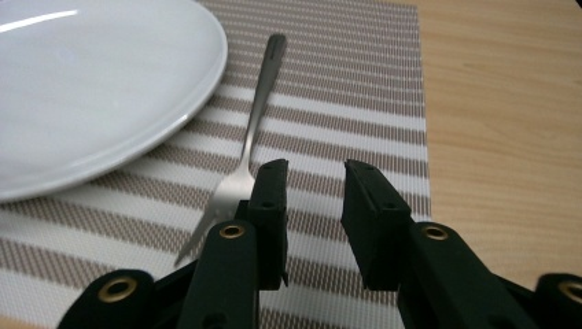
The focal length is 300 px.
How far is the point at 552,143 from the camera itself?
0.578ft

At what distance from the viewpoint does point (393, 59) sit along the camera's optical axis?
21.9 cm

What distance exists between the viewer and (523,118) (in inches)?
7.40

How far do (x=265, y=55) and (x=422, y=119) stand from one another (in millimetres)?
115

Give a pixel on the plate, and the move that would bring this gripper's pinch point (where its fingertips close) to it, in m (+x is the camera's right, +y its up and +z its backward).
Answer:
[88, 82], offset (-0.138, 0.059, -0.077)

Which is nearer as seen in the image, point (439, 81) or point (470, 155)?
point (470, 155)

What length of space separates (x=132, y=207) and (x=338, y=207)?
9.9cm

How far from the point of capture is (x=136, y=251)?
130mm

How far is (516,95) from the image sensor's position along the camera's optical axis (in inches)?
7.91

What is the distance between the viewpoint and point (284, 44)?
225 millimetres

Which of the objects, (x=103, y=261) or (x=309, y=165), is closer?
(x=103, y=261)

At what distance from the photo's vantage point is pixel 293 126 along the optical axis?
0.176 metres

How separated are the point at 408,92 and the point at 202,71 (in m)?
0.134

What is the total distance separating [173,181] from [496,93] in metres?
0.213

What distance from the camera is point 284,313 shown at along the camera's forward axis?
0.118m

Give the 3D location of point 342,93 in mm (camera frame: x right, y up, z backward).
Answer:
(34, 46, -195)

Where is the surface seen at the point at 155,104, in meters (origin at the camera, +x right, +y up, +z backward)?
(-0.081, 0.036, -0.179)

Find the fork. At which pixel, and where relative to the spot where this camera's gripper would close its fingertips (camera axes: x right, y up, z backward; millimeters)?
(250, 129), offset (-32, 26, -58)

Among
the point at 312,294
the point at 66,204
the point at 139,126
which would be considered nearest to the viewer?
the point at 312,294
